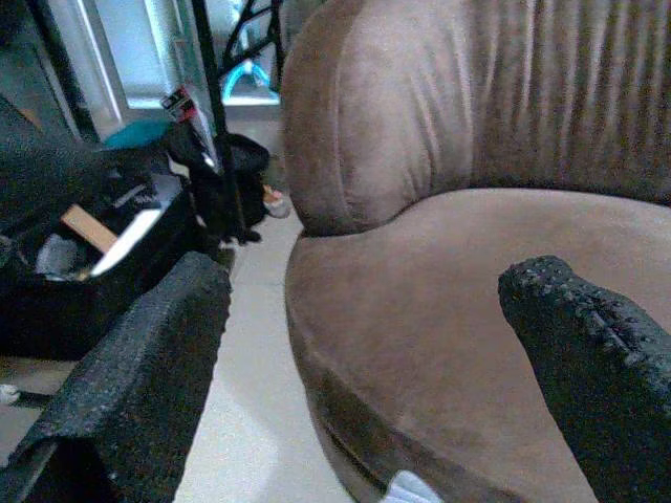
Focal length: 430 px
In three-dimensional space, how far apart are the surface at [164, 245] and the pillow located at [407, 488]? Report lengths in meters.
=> 0.788
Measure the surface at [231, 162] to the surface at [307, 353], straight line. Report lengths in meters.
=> 0.790
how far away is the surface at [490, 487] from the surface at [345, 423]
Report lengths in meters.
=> 0.172
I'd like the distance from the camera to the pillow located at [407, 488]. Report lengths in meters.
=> 0.441
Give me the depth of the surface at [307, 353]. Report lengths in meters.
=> 0.512
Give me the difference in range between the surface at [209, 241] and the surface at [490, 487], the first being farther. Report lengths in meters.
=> 0.781
